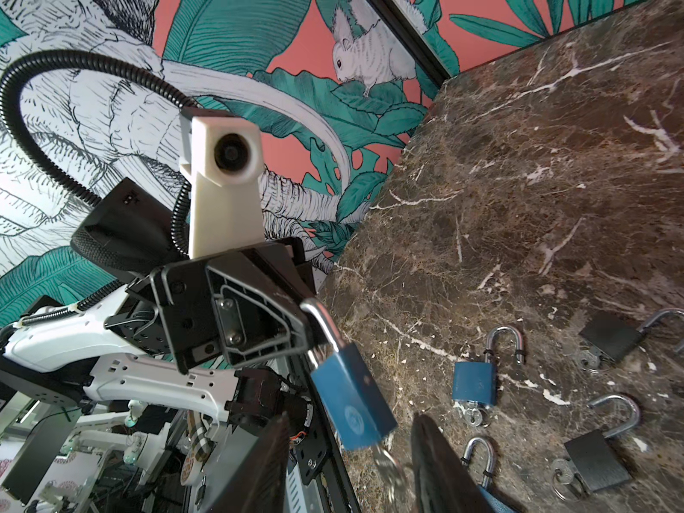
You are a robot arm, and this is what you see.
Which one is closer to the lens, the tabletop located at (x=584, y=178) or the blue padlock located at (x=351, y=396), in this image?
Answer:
The blue padlock.
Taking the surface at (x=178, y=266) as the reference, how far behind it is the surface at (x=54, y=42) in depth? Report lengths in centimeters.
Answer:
35.9 centimeters.
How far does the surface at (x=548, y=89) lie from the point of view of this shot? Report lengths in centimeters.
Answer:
43.3 centimeters.
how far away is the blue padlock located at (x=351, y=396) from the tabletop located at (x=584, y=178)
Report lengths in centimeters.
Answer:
37.0 centimeters.
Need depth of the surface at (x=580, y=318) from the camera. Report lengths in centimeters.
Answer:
26.2 centimeters.
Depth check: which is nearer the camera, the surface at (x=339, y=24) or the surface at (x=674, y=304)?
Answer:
The surface at (x=674, y=304).
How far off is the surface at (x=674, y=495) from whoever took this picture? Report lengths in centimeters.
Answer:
17.6 centimeters.
